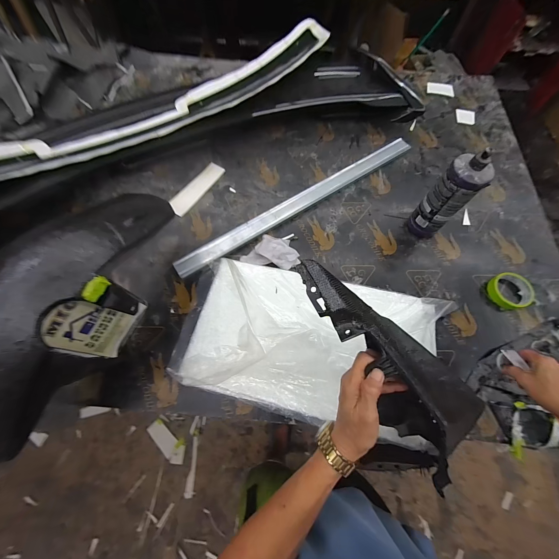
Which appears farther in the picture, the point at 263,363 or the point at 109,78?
the point at 109,78

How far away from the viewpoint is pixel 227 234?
2.187 feet

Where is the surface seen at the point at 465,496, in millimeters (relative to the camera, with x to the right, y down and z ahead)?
(854, 997, 1156)

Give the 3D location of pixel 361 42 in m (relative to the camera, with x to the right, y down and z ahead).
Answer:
(0.519, -1.503, 1.599)

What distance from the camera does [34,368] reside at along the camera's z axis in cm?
34.7

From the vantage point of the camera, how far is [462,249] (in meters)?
0.669

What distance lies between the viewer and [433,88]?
0.905 m

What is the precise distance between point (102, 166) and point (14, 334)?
572 millimetres

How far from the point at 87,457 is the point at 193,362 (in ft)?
3.817

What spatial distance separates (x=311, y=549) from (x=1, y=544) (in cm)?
158.6

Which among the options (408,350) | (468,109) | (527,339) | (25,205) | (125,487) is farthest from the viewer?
(125,487)

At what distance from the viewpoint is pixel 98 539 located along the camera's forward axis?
1059 millimetres

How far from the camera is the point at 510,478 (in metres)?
1.186

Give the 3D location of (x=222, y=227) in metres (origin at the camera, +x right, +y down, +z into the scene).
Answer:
(-0.156, -0.143, 0.694)

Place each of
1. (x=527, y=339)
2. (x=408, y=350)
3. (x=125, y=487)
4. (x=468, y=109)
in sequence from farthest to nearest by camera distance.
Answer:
(x=125, y=487) > (x=468, y=109) > (x=527, y=339) > (x=408, y=350)

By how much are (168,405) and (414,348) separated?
49.4 cm

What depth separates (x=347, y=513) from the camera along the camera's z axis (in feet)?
1.145

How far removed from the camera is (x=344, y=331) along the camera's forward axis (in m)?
0.294

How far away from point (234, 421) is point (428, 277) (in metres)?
1.105

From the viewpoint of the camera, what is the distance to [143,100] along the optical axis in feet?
2.910

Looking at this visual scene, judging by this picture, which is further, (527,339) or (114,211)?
(527,339)

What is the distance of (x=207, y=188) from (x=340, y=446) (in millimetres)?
696
